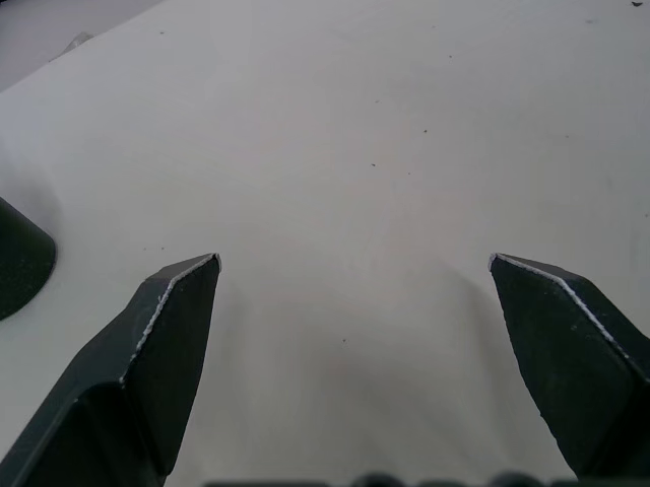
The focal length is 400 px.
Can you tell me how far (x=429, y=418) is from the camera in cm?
10.2

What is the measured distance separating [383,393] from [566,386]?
0.049m

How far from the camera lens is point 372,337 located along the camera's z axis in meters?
0.118

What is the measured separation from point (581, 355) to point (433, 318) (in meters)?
0.053

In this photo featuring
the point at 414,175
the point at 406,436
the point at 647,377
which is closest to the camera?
the point at 647,377

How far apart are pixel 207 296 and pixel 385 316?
5.5cm

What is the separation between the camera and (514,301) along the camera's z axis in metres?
0.090

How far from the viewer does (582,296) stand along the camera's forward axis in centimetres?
6.9

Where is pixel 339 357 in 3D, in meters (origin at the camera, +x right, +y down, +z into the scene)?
(0.005, 0.033, 0.115)

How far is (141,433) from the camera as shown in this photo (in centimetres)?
6.1

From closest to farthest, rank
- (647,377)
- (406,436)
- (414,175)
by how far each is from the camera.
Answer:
1. (647,377)
2. (406,436)
3. (414,175)

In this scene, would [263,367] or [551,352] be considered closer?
[551,352]

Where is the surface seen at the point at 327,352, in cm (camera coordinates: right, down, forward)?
(0.1, 3.2, 11.6)

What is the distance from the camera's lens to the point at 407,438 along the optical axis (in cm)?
10.0

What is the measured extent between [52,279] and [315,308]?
0.381 ft

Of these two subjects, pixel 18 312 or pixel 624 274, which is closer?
pixel 624 274

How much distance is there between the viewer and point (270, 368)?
11.3cm

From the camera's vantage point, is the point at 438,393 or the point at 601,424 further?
the point at 438,393

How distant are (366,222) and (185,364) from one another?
0.087 metres

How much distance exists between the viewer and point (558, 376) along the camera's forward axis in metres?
0.073

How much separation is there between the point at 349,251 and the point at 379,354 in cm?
3.9

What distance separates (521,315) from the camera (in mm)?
87

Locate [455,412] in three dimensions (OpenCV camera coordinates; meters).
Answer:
(0.034, 0.043, 0.101)
